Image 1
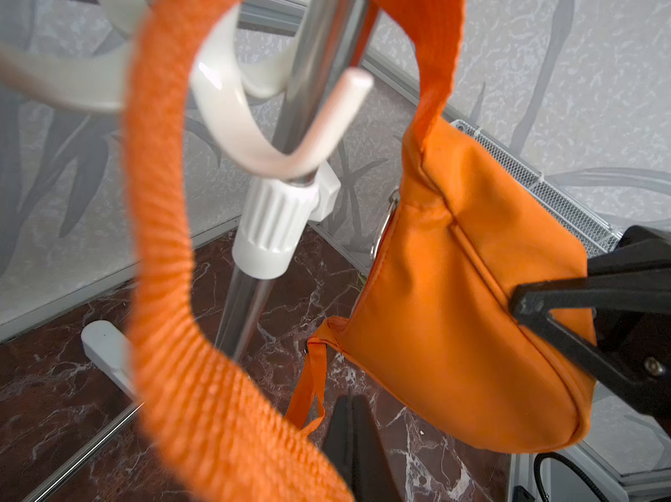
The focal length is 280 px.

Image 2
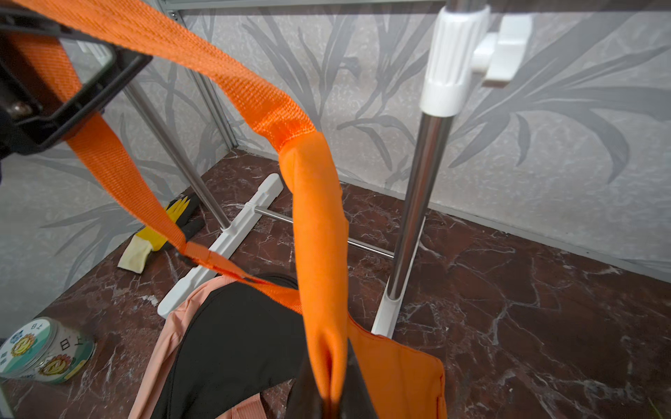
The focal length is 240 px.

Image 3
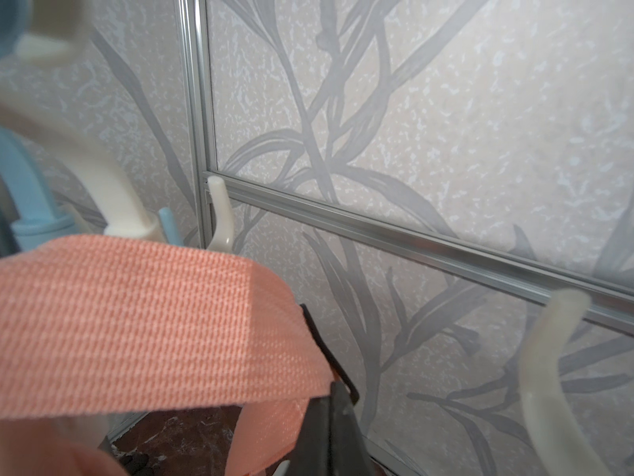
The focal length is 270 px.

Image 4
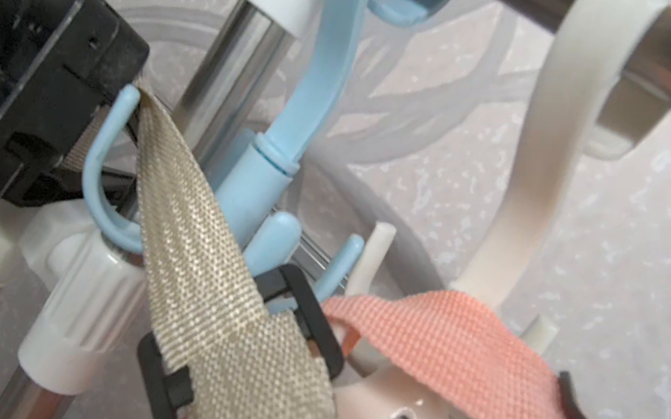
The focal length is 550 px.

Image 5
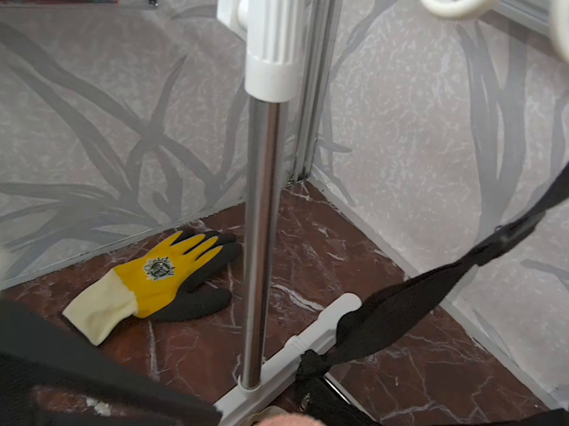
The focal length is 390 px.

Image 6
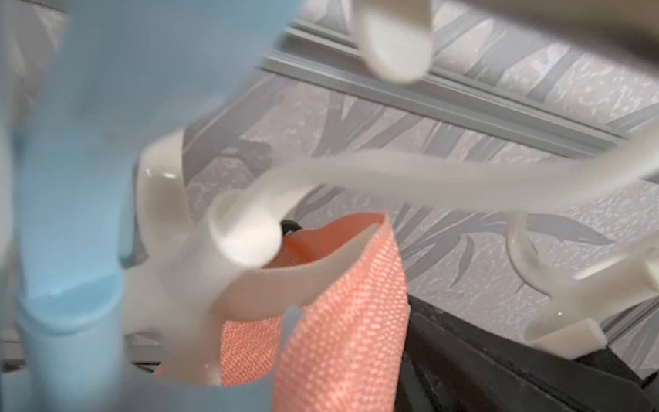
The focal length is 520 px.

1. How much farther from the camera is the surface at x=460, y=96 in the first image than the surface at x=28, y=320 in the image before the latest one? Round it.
38 cm.
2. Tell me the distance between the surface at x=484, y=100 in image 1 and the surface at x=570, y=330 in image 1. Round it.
Roughly 47 cm.
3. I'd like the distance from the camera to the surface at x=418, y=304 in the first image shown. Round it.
Roughly 15 cm.
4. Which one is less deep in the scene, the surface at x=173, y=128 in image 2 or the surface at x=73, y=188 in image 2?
The surface at x=73, y=188 in image 2.
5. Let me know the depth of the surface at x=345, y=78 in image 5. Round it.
Roughly 69 cm.
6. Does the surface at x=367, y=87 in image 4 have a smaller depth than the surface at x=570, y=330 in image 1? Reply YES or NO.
NO.
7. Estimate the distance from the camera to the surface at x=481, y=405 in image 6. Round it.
Roughly 14 cm.
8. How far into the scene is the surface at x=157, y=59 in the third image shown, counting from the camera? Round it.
Roughly 43 cm.
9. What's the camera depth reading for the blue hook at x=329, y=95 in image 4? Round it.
Roughly 14 cm.
